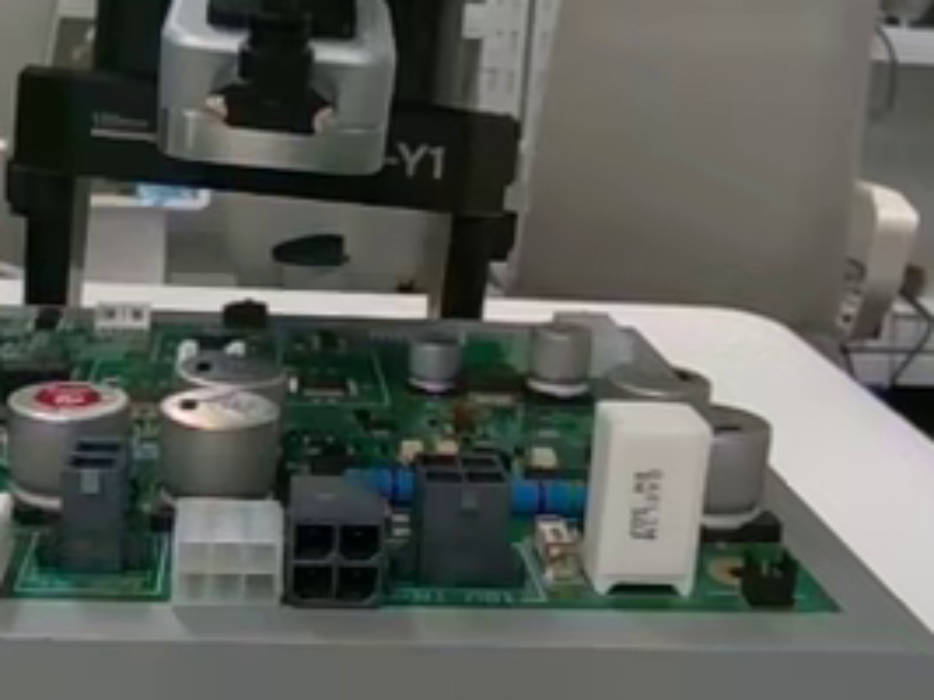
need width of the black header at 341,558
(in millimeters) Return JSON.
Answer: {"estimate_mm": 14}
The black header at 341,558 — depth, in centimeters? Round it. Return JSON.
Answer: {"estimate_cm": 18}
